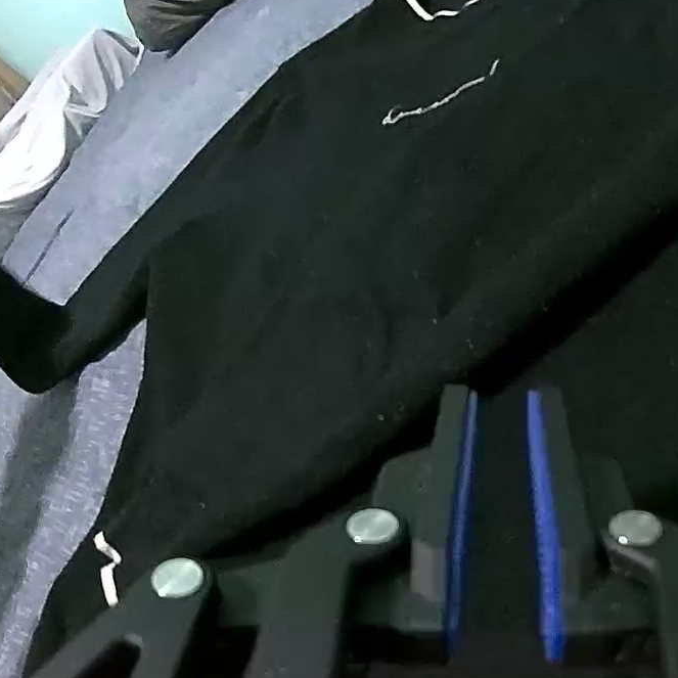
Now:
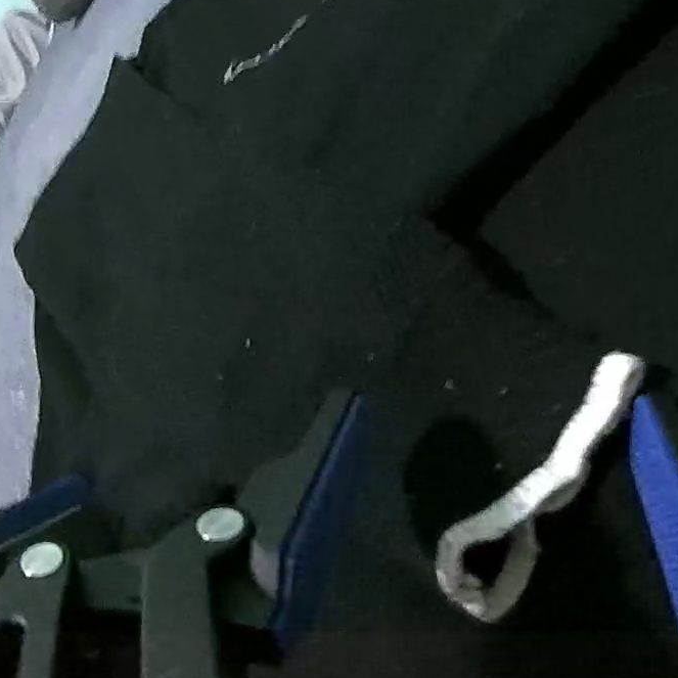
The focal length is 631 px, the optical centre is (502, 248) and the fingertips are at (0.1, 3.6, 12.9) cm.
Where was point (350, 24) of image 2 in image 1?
[518, 92]
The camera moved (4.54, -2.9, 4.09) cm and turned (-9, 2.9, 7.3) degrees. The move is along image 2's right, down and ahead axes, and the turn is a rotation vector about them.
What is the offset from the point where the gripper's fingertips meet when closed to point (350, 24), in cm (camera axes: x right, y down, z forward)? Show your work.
Match in image 1: (518, 92)
Lens distortion: too large to triangulate
Depth by eye ~ 23.0 cm
Right of the camera ~ -5.9 cm
Down from the camera ~ -8.8 cm
From the fingertips = (right, down, depth) - fingertips = (-5.9, -8.8, 23.0) - (0.1, 3.6, 12.9) = (-6.0, -12.4, 10.1) cm
If I closed now, would that point be between the fingertips? no
